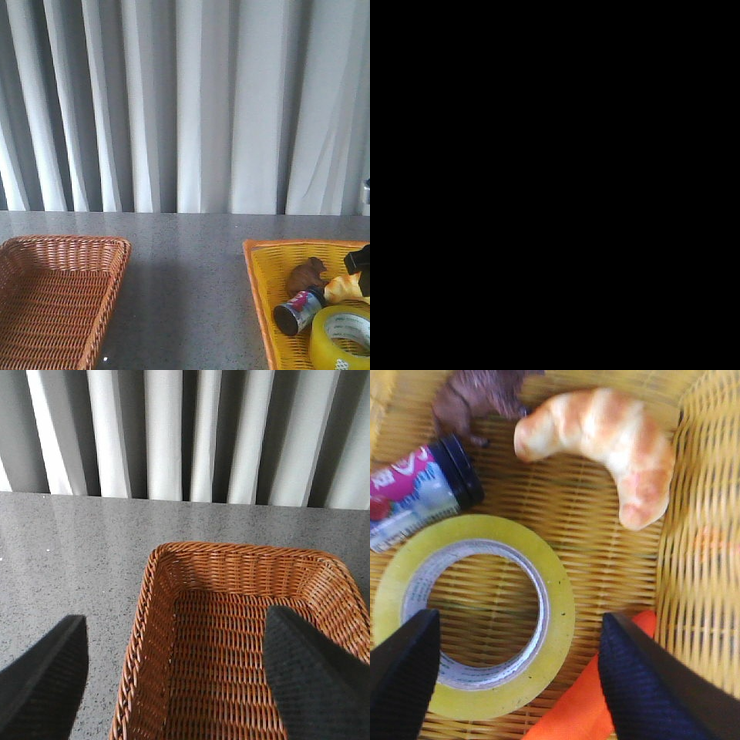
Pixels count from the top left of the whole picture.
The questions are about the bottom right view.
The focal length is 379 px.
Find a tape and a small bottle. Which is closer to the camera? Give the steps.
Tape: pixel (479, 613), depth ≈ 26.1 cm
Small bottle: pixel (408, 496), depth ≈ 22.6 cm
Compare the depths: 22.6 < 26.1
Closer: small bottle
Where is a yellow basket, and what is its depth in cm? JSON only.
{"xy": [708, 525], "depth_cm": 24.0}
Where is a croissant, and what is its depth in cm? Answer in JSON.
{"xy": [607, 436], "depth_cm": 24.4}
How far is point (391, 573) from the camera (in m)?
0.216
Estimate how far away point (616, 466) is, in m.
0.251
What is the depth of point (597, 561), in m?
0.268
